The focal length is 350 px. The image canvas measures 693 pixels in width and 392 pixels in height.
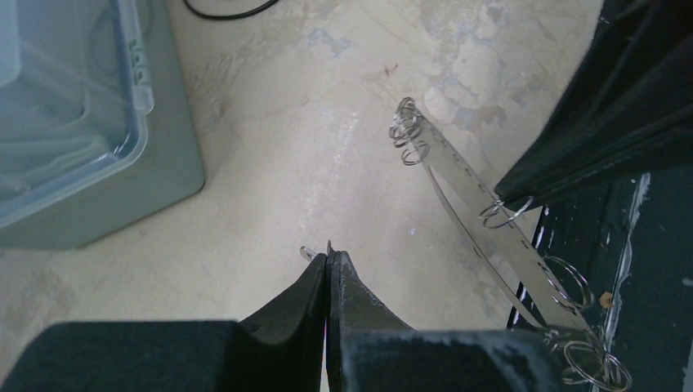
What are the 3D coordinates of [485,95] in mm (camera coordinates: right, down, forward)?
(130, -101, 341)

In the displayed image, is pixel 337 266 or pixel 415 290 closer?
pixel 337 266

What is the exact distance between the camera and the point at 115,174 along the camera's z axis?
0.274m

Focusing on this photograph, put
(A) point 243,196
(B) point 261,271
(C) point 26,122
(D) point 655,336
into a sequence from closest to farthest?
(C) point 26,122 < (D) point 655,336 < (B) point 261,271 < (A) point 243,196

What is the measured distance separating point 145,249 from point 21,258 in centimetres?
16.9

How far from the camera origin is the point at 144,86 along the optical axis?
289mm

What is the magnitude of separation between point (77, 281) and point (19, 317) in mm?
76

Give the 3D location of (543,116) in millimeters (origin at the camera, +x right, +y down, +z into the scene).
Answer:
(177, -77, 322)

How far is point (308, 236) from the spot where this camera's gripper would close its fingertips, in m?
0.193

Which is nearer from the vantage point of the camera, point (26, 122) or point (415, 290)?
point (26, 122)

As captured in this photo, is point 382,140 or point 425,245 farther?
point 382,140

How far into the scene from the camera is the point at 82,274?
382 millimetres

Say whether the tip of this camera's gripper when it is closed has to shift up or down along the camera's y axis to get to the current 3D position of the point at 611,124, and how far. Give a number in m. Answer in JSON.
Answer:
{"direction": "up", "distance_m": 0.047}

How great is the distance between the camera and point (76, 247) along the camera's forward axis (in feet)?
1.254

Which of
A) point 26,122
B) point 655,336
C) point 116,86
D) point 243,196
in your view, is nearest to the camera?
point 26,122

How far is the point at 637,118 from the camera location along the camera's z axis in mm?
99

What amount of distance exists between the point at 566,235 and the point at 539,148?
191 millimetres

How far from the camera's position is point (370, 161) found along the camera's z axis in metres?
0.347

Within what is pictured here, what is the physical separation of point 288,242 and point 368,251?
0.080 meters

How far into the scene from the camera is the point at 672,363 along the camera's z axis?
24.4 cm

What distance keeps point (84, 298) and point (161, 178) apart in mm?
179

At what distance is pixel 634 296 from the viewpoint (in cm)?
26.0

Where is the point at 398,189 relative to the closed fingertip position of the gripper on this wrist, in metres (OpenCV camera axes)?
(0.052, -0.033, 0.184)

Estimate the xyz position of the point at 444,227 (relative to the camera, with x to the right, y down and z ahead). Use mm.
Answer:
(83, 25, 312)

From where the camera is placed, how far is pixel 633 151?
10.4 centimetres

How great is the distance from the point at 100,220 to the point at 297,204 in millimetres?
197

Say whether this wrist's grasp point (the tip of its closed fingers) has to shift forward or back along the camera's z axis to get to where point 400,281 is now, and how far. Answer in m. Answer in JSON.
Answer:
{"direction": "forward", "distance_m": 0.159}
